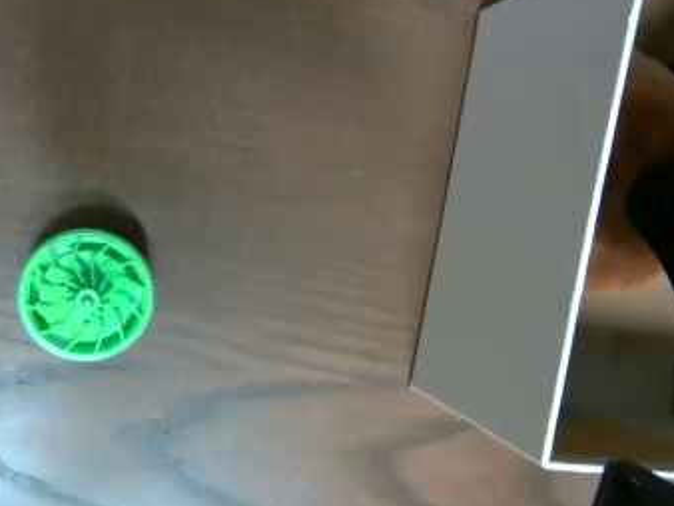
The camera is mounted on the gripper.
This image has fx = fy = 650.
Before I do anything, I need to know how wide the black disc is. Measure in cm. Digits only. can't see any black disc
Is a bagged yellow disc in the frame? nope
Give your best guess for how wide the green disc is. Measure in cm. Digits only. 5.1
